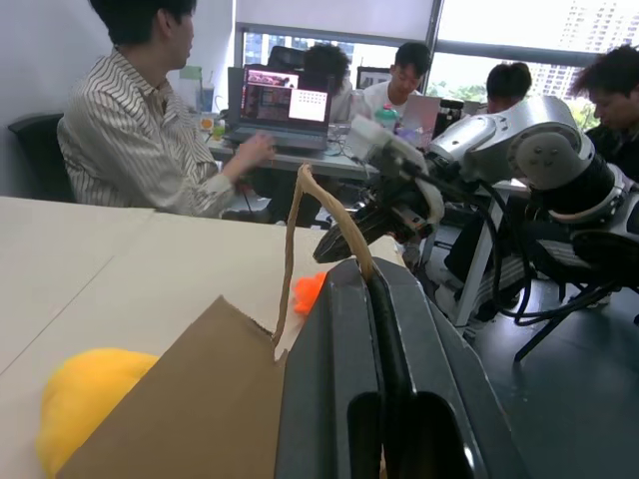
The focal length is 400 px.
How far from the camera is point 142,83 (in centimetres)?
85.1

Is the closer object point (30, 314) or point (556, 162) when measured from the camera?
point (556, 162)

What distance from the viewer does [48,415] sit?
26.9 cm

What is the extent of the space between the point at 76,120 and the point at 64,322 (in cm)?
54.1

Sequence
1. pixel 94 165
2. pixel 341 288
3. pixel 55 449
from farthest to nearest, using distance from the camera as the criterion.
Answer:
1. pixel 94 165
2. pixel 55 449
3. pixel 341 288

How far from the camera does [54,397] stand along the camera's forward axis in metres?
0.277

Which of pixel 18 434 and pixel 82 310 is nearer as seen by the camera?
pixel 18 434

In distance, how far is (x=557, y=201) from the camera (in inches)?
13.26

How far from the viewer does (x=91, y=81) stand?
0.806 m

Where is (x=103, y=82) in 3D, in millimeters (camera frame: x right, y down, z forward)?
(-440, -329, 805)

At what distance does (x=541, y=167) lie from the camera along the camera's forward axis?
0.318 m

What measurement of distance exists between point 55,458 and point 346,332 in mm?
290

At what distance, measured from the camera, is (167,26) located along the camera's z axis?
839 mm

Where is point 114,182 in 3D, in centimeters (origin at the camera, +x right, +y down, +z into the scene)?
(-44.5, -13.0, 86.0)

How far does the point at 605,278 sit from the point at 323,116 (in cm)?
114.4

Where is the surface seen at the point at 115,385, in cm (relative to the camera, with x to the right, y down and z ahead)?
(-14.8, 10.6, 28.6)

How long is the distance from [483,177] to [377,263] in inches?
12.04

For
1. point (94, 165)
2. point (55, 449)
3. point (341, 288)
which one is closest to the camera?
point (341, 288)

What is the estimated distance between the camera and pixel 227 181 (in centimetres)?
95.3

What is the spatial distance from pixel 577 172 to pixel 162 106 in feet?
2.804

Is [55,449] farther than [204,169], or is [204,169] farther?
[204,169]

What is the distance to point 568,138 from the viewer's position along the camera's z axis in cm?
30.2

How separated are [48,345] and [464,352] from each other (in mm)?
458
